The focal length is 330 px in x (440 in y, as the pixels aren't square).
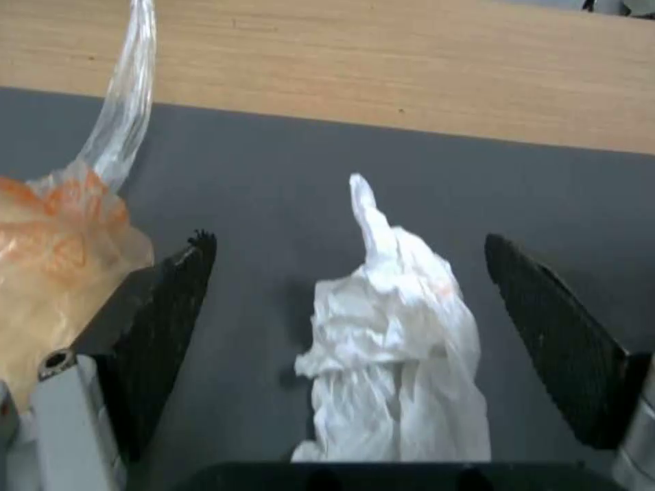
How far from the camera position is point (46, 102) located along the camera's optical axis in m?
0.195

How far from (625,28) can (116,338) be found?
1.833 ft

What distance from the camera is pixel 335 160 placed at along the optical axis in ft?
0.643

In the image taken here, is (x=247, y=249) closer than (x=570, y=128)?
Yes

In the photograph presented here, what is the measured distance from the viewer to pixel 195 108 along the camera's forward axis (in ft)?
0.683

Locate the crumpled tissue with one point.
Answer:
(393,355)

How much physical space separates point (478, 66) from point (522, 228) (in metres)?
0.154

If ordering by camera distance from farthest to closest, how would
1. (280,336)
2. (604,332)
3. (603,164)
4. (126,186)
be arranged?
(603,164), (126,186), (280,336), (604,332)

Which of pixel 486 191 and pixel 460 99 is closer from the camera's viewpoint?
pixel 486 191

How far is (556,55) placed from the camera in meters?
0.327

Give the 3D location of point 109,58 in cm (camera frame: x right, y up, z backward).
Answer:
(-15.1, 9.7, -23.3)

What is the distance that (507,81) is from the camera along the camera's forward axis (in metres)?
0.281

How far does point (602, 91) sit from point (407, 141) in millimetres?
210

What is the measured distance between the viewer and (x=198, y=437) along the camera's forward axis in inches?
4.34

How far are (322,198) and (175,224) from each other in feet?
0.238

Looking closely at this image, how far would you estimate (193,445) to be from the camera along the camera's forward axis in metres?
0.109

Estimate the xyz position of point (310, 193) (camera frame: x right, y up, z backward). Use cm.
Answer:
(-0.9, 2.1, -17.9)

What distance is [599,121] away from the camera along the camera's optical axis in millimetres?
261
